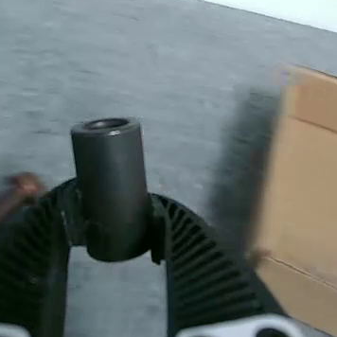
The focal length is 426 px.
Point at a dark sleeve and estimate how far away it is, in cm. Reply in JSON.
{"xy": [108, 163], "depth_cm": 10.5}
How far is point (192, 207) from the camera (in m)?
0.244
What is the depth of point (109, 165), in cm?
10.6
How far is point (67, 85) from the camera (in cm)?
30.9
